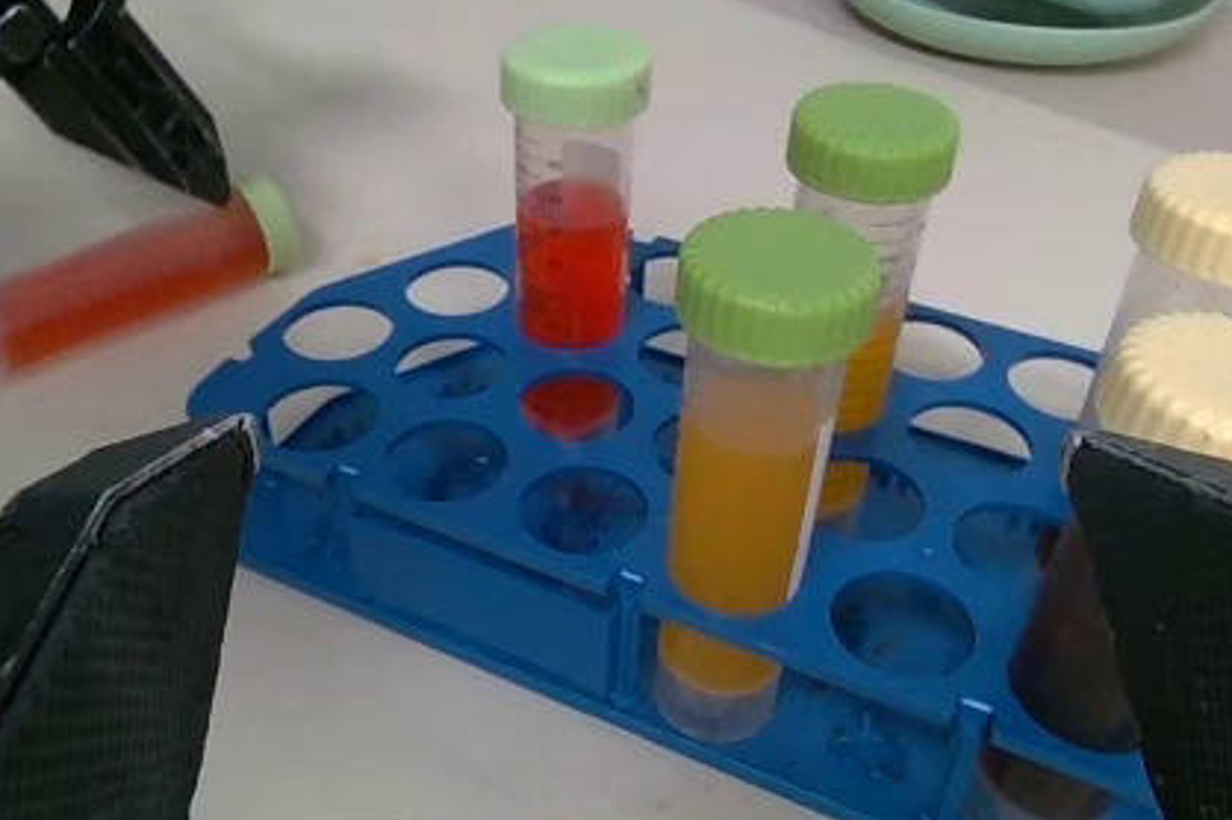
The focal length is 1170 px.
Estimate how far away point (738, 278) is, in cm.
19.0
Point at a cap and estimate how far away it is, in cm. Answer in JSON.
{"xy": [776, 287], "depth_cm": 18.8}
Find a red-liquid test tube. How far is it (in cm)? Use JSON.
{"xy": [166, 266], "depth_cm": 38.0}
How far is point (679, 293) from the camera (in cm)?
19.8
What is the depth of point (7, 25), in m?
0.335
